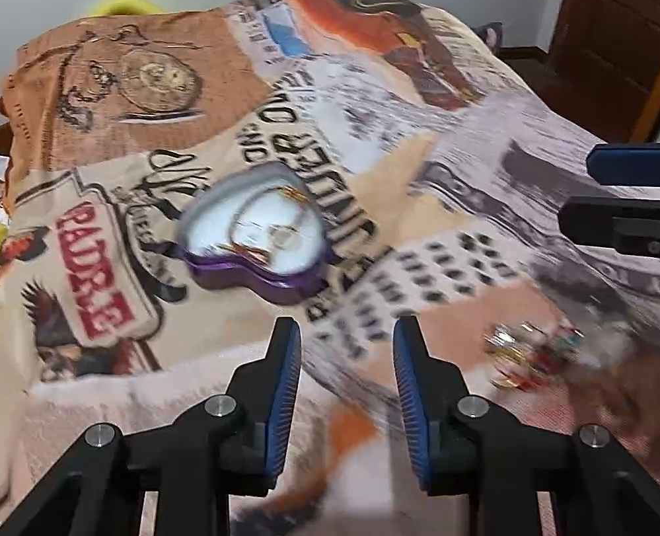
Q1. How far away does point (x=65, y=43) sit from the point where this was shot?
A1. The depth is 41.8 centimetres.

Q2. Depth reading at point (x=492, y=191)?
A2. Close to 28.0 centimetres.

Q3. From the camera, how far is point (x=653, y=370)?
A3. 15.5 centimetres or so.

Q4. Roughly how far is point (x=455, y=291) from point (x=206, y=277) in the actual scene?
A4. It comes to 15.7 centimetres.

Q5. Tell me if point (x=206, y=277) is farther away than point (x=614, y=21). Write 1 for yes and 0 for no.
A5. 0

Q6. Depth estimate for point (x=191, y=227), please.
A6. Depth: 26.2 centimetres.

Q7. Say whether point (x=455, y=291) is located less than 9.8 centimetres from the camera that shot this. Write 1 for yes and 0 for no.
A7. 0

Q8. Give me the direct distance from point (x=191, y=227) to point (x=492, y=191).
A8. Best guess: 21.7 centimetres.

